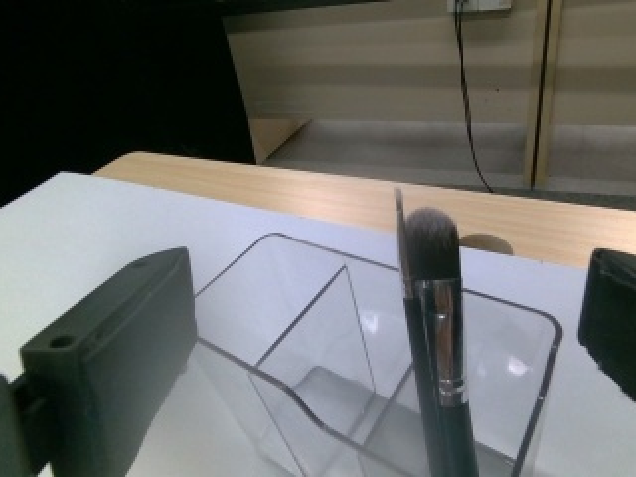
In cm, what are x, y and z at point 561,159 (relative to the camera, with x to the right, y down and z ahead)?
(85.0, -27.4, 144.2)

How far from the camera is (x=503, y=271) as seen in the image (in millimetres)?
282

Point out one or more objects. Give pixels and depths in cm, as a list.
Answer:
- black-handled makeup brush (440, 328): 14.3 cm

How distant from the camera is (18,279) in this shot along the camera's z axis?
0.41 m

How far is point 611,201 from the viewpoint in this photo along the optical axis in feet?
4.24

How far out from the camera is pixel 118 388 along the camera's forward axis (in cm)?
6.9

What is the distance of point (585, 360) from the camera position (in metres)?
0.22

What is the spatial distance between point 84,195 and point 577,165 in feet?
4.89

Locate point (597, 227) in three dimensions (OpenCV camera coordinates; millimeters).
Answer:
(221, -9, 324)

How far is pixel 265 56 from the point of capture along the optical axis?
161.5cm

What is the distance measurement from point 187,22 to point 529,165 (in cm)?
111.6

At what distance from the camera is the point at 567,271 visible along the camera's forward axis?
0.884 feet

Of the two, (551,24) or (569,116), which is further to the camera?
(569,116)

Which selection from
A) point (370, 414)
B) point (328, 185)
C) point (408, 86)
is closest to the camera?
point (370, 414)

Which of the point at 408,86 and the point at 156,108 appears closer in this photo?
the point at 156,108

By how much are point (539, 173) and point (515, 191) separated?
0.09 m

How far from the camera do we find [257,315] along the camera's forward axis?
0.663 feet

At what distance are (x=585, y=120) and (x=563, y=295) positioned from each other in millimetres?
1211
